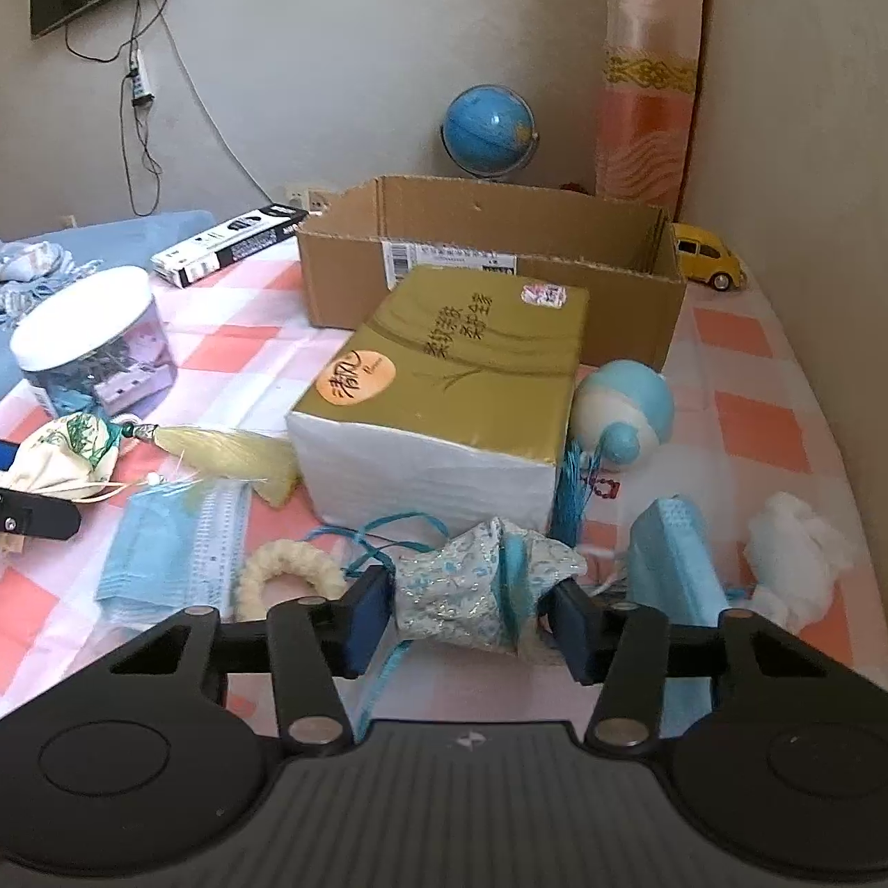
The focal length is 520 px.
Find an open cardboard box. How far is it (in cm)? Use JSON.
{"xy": [488, 261], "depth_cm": 26.2}
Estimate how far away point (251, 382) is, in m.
0.284
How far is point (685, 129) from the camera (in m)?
0.671
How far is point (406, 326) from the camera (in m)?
0.210
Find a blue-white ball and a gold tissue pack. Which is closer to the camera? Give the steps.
Blue-white ball: pixel (623, 408), depth ~ 21.0 cm
Gold tissue pack: pixel (446, 387), depth ~ 18.0 cm
Compare the depths: 18.0 < 21.0
Closer to the camera: gold tissue pack
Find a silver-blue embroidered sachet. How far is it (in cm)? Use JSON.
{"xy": [480, 581], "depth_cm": 13.1}
